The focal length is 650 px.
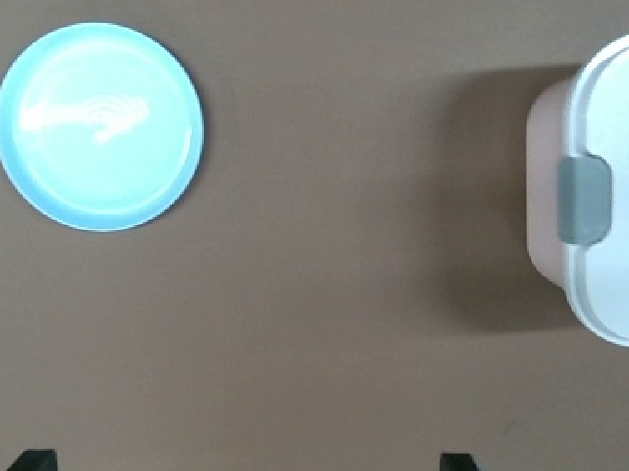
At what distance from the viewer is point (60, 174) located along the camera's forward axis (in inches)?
23.16

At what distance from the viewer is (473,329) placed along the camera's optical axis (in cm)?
65.8

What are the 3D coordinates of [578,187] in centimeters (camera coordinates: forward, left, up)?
(48.3, -19.3, 3.5)

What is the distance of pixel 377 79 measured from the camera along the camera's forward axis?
61.2cm

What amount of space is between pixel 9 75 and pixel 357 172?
1.076 feet

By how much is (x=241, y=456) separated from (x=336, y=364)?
136 mm

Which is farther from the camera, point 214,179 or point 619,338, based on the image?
point 214,179

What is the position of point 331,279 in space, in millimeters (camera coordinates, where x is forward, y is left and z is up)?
(636, -16, -43)

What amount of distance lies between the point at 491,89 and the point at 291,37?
197 millimetres

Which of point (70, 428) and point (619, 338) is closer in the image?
point (619, 338)

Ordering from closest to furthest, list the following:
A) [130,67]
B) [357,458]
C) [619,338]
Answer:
[619,338] → [130,67] → [357,458]

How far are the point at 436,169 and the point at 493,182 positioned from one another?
58 mm

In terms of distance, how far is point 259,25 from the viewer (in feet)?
1.95

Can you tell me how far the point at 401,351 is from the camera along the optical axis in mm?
653

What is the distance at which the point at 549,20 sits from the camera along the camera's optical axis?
62.1 cm

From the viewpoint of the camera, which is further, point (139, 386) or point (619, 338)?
point (139, 386)

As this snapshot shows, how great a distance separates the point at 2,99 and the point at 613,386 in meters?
0.66

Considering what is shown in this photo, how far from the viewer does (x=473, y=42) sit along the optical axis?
61.6 cm

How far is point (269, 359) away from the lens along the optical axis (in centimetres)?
64.1

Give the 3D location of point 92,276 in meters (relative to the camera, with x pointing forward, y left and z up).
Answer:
(0.612, 0.213, -0.039)

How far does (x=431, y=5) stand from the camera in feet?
1.99

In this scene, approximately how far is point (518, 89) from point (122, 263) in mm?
413

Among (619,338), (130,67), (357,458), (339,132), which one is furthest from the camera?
(357,458)
